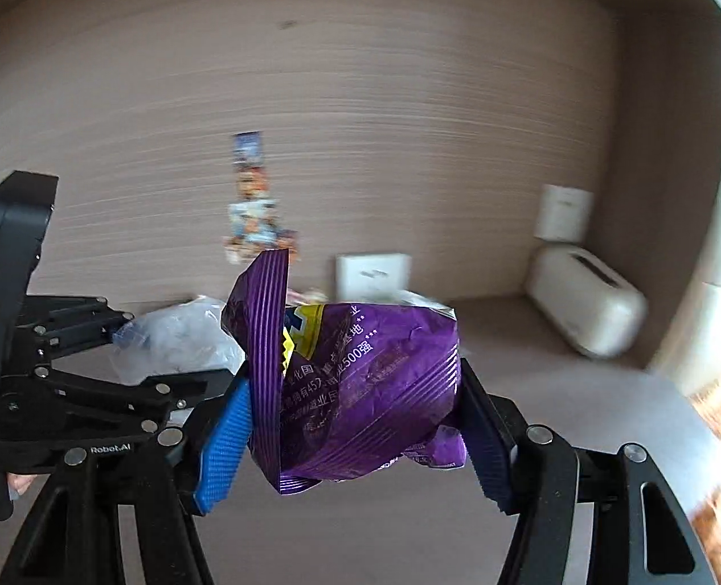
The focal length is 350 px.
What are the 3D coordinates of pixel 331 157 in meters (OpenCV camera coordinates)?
(-0.034, -0.157, 0.386)

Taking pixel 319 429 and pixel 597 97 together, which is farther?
pixel 597 97

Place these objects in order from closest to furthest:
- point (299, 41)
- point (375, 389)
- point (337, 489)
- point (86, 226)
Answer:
point (375, 389) → point (337, 489) → point (299, 41) → point (86, 226)

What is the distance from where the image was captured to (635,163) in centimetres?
35.8

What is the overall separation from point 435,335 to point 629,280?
0.474m

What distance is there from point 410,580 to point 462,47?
0.531 meters

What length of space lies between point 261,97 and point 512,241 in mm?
396

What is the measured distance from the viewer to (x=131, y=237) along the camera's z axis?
38.8 centimetres

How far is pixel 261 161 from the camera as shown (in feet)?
1.226

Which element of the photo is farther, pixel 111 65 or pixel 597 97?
pixel 597 97

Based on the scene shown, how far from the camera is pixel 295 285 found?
0.470 m

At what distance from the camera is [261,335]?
102mm

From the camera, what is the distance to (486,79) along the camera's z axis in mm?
355

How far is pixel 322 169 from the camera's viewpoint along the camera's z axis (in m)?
0.392

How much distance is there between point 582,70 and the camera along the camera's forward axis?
1.158ft

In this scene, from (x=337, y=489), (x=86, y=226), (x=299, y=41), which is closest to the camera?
(x=337, y=489)

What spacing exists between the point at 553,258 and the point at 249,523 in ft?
1.634

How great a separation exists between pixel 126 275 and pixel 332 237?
0.982 ft

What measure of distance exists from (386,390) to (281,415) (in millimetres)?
36

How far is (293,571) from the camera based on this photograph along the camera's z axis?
198mm

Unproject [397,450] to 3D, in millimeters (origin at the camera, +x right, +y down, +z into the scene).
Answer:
(11, 48, 99)

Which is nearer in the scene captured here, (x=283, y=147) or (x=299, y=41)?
(x=299, y=41)

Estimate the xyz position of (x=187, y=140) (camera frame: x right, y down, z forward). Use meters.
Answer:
(-0.199, -0.175, 0.342)
